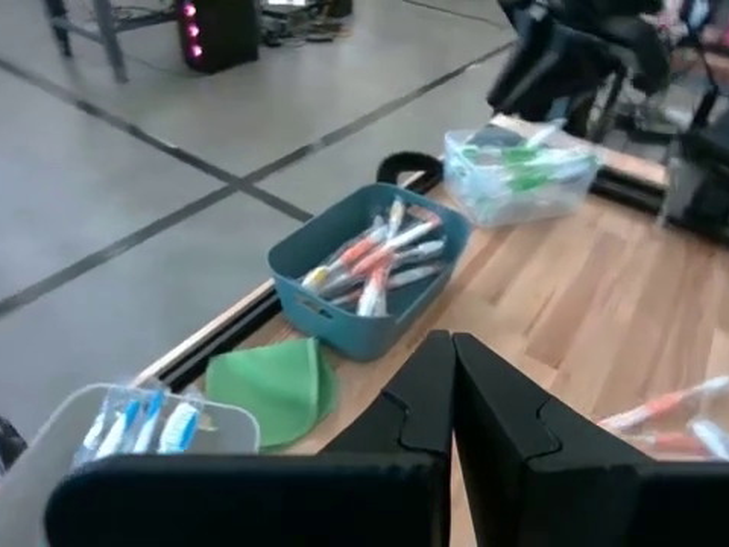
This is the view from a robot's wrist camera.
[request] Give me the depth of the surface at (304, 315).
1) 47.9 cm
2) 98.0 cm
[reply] 1) 47.9 cm
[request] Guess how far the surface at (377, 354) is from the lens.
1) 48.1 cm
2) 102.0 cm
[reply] 1) 48.1 cm
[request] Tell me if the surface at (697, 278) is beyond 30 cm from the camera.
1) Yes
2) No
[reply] 1) Yes
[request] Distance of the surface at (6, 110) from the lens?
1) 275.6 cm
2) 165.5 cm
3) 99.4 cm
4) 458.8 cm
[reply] 1) 275.6 cm
